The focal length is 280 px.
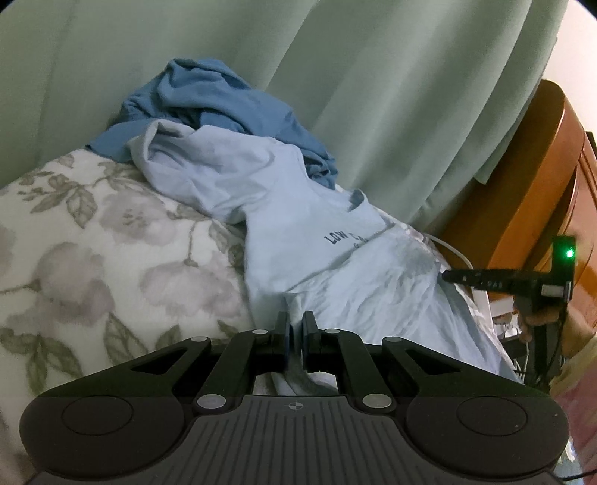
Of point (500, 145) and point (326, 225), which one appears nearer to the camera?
point (326, 225)

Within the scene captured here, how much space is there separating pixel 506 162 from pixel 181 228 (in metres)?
0.657

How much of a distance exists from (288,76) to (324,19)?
13.9cm

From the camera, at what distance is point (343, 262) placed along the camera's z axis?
272 millimetres

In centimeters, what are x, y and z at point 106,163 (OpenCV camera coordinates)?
(-18.4, -8.8, 21.5)

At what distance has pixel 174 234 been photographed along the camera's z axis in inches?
7.56

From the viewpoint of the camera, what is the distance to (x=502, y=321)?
42.6cm

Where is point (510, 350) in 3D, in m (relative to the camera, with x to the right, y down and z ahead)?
(0.399, 0.179, 0.383)

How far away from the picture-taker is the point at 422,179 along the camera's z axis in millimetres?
537

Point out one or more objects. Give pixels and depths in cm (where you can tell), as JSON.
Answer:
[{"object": "floral blanket", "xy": [93, 261], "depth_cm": 13.2}, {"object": "white cable", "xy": [458, 252]}, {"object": "wooden cabinet", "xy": [541, 193]}, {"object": "light blue T-shirt", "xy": [298, 231], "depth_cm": 27.7}, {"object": "green curtain", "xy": [373, 74], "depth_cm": 41.9}, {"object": "darker blue garment", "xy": [216, 101], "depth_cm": 30.1}]

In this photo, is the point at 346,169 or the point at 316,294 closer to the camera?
the point at 316,294

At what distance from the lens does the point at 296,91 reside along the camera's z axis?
454 mm

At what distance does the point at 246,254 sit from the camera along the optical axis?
207 millimetres

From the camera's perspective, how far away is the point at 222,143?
0.245 metres

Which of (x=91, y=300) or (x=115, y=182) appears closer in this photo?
(x=91, y=300)

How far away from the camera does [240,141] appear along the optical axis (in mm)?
257

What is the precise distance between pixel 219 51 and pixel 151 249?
423mm

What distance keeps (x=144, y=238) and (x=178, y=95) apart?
23.3cm
